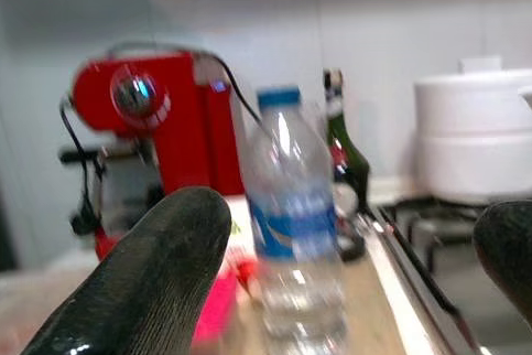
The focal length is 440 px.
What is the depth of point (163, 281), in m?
0.068
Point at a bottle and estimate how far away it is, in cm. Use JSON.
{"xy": [288, 168], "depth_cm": 28.1}
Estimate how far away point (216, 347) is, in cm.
29.5
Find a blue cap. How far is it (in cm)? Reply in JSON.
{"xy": [271, 97], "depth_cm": 29.3}
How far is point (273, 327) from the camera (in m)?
0.319
